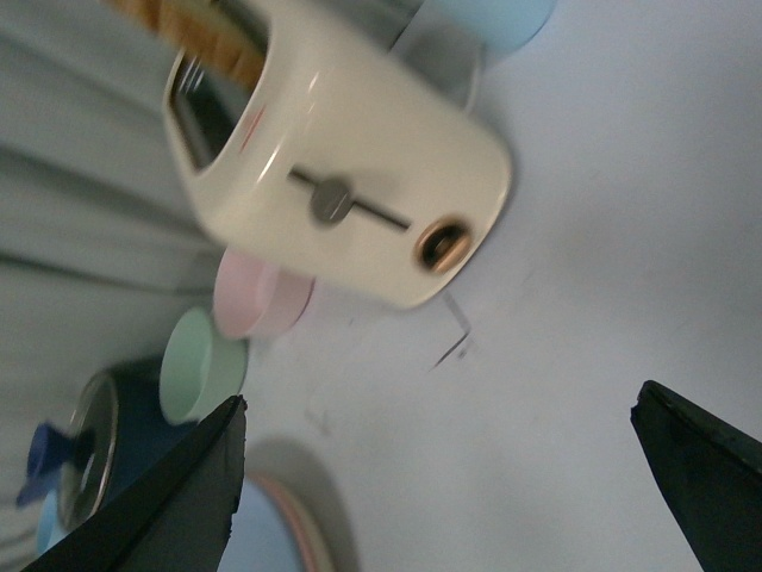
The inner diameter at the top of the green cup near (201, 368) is 10.5 centimeters.
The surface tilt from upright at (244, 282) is 29 deg.
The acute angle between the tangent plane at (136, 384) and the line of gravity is 4 deg.
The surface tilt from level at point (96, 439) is 6 deg.
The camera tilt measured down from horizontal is 41 deg.
